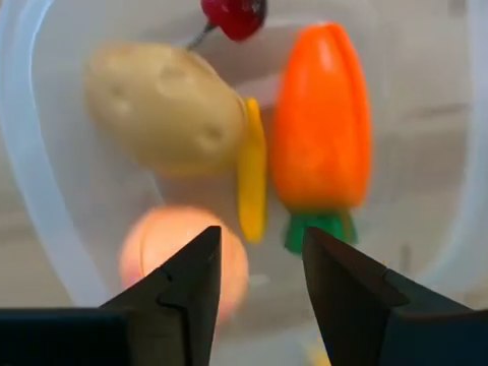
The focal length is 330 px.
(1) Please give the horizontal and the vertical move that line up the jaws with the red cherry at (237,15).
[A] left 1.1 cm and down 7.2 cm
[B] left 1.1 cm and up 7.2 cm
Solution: [B] left 1.1 cm and up 7.2 cm
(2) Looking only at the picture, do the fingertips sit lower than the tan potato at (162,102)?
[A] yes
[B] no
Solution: [A] yes
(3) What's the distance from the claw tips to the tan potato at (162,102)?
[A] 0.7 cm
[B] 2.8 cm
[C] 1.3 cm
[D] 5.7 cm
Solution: [D] 5.7 cm
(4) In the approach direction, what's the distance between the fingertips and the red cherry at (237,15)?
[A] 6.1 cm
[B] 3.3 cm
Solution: [B] 3.3 cm
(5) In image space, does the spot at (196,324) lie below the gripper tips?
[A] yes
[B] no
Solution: [A] yes
